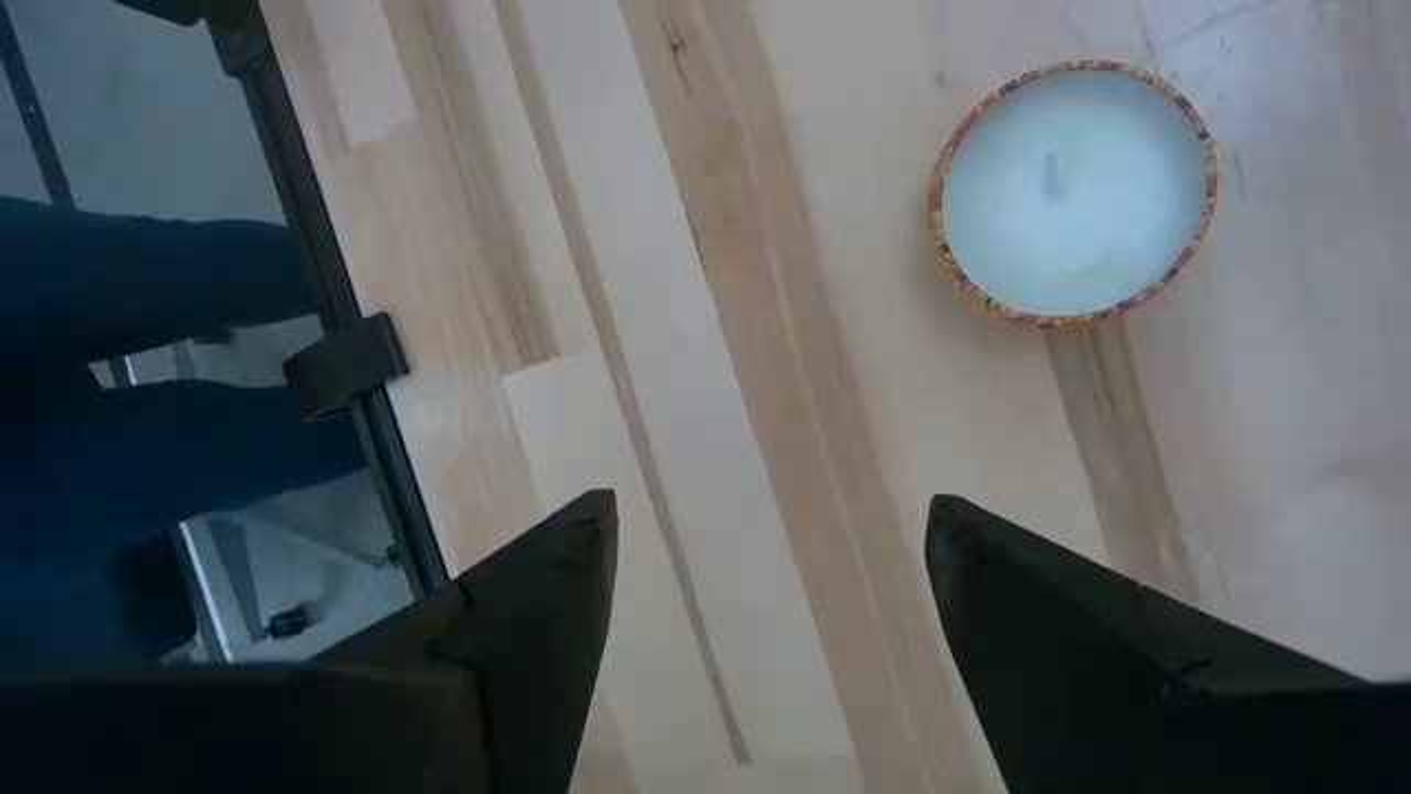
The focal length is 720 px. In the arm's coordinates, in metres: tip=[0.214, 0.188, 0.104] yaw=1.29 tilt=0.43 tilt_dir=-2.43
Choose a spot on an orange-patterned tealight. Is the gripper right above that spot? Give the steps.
Orange-patterned tealight: pixel (1076, 192)
Going straight down, the gripper lands at: (880, 413)
Error right in the picture ~ 0.048 m
Error up in the picture ~ 0.060 m
Picture right, in the arm's axes = (cos(yaw), sin(yaw)) = (cos(1.29), sin(1.29)) = (0.277, 0.961)
Picture up, in the arm's axes = (-sin(yaw), cos(yaw)) = (-0.961, 0.277)
Move = error right * picture right + error up * picture up = 0.048 * (0.277, 0.961) + 0.060 * (-0.961, 0.277) = (-0.044, 0.063) m
Target = tip + move = (0.214, 0.188) + (-0.044, 0.063) = (0.170, 0.251) m
Length of the move = sqrt((-0.044)**2 + 0.063**2) = 0.077 m
Lined up (within 0.02 m)? 0.077 >= 0.02, so no
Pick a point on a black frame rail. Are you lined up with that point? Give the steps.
Black frame rail: pixel (331, 331)
Going straight down, the gripper lands at: (880, 413)
Error right in the picture ~ -0.216 m
Error up in the picture ~ 0.023 m
Picture right, in the arm's axes = (cos(yaw), sin(yaw)) = (cos(1.29), sin(1.29)) = (0.277, 0.961)
Picture up, in the arm's axes = (-sin(yaw), cos(yaw)) = (-0.961, 0.277)
Move = error right * picture right + error up * picture up = -0.216 * (0.277, 0.961) + 0.023 * (-0.961, 0.277) = (-0.082, -0.201) m
Target = tip + move = (0.214, 0.188) + (-0.082, -0.201) = (0.132, -0.013) m
Length of the move = sqrt((-0.082)**2 + (-0.201)**2) = 0.217 m
Lined up (within 0.02 m)? 0.217 >= 0.02, so no
